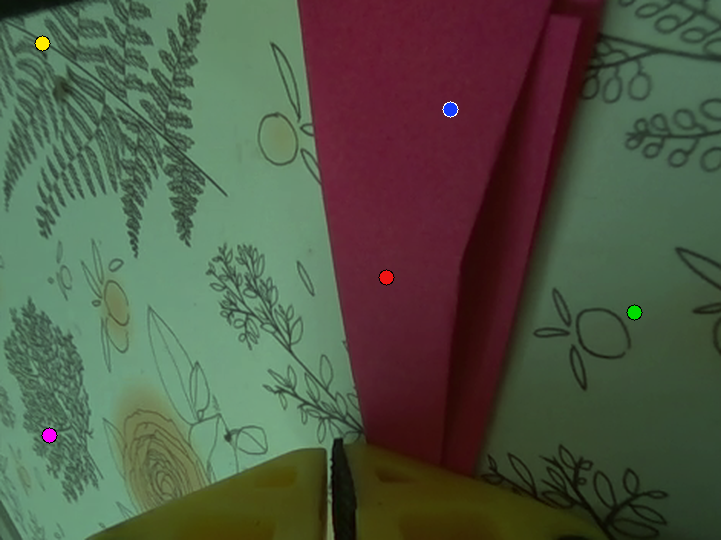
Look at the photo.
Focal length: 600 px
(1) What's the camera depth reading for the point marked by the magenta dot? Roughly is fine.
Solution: Approximately 18cm
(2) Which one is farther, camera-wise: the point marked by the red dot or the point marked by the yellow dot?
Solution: The point marked by the yellow dot
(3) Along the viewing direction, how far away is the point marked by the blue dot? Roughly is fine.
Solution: Approximately 7cm
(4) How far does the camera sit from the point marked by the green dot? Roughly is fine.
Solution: Approximately 6cm
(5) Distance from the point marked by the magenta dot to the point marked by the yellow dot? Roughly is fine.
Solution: Approximately 12cm
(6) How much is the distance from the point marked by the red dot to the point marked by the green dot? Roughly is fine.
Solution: Approximately 3cm
